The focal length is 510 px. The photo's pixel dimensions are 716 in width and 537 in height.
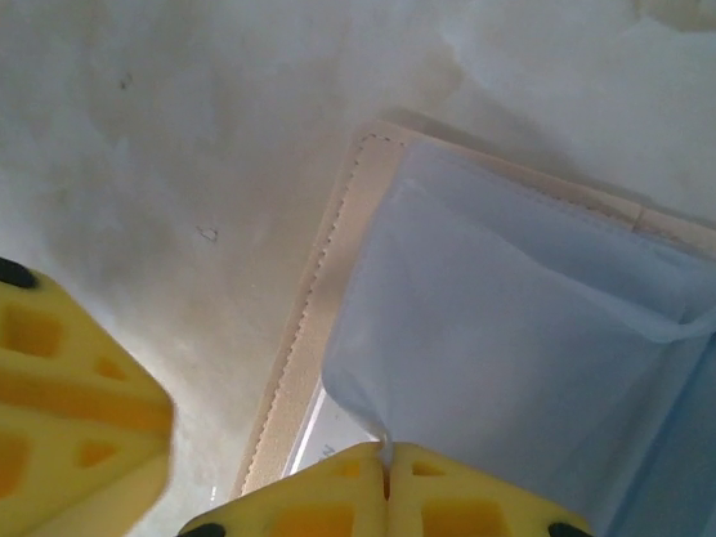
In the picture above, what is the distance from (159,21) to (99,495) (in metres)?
0.130

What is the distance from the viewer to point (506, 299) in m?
0.099

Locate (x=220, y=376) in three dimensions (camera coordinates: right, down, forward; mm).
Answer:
(-36, 29, 136)

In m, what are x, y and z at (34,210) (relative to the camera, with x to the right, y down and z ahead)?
(-0.110, -0.020, 0.176)

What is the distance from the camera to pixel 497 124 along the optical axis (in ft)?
0.336

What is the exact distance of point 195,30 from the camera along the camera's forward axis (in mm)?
142

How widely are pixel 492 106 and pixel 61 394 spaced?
95 millimetres

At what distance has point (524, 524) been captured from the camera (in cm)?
6.2

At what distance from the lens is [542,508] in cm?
6.6

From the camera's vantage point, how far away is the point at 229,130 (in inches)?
5.35

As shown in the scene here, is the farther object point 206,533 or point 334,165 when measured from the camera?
point 334,165

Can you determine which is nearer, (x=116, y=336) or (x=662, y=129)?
(x=662, y=129)

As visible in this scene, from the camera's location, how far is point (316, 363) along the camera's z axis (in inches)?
4.78

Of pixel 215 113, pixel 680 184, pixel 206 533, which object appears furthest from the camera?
pixel 215 113

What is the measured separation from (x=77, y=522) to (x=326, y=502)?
3.6 centimetres

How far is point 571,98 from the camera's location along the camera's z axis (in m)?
0.096

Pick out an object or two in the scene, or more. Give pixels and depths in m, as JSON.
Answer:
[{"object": "small flat tan-brown card holder", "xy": [335, 255], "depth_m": 0.120}]
